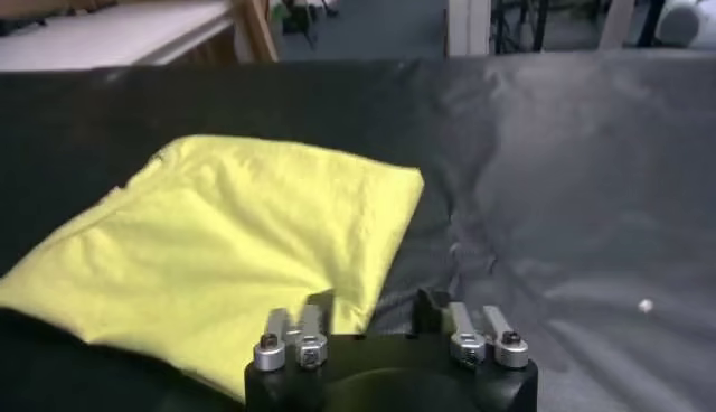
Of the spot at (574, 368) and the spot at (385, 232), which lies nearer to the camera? The spot at (574, 368)
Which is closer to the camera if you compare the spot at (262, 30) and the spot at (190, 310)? The spot at (190, 310)
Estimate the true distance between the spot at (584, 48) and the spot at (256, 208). Around 276.3 cm
